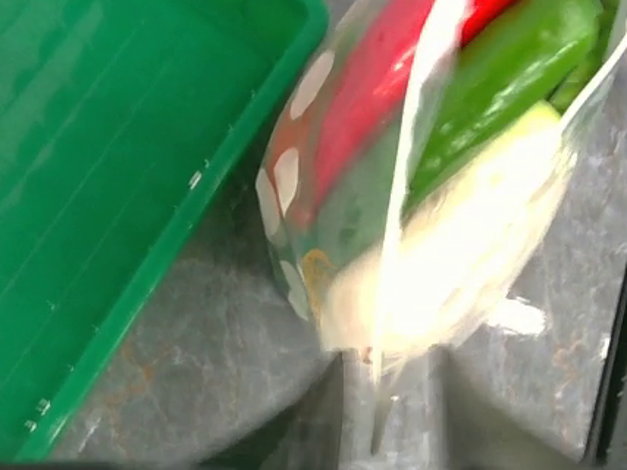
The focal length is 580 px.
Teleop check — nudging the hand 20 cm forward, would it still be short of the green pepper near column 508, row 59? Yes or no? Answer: no
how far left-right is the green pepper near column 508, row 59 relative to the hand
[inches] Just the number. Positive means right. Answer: 1.4
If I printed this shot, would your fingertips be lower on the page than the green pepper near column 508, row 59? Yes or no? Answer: yes
